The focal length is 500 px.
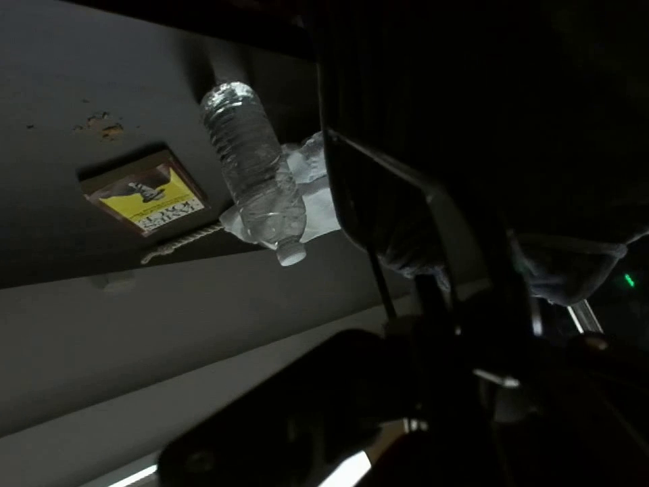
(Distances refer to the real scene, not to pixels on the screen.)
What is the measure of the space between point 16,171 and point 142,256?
1.136 ft

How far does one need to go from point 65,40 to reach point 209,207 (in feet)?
1.209

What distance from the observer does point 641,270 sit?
1616mm

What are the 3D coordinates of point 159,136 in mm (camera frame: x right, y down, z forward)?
(-178, -115, 547)

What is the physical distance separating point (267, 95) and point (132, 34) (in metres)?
0.175

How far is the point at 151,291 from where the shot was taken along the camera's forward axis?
48.65 inches

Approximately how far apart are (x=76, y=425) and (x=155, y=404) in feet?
0.511

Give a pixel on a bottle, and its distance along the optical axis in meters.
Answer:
(257, 169), 0.473 meters

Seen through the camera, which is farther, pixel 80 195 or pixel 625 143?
pixel 80 195

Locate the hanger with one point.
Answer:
[451, 220]

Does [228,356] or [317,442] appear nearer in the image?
[317,442]

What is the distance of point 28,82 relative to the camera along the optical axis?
1.330ft

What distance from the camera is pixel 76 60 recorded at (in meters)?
0.405

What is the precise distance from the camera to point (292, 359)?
1349mm

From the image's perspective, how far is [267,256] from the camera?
146.7 centimetres

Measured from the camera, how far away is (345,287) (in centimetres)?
158.1

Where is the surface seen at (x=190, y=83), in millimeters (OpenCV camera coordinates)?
(-127, -153, 482)

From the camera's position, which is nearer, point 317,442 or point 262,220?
point 317,442

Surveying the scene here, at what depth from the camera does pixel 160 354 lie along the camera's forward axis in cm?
117.9
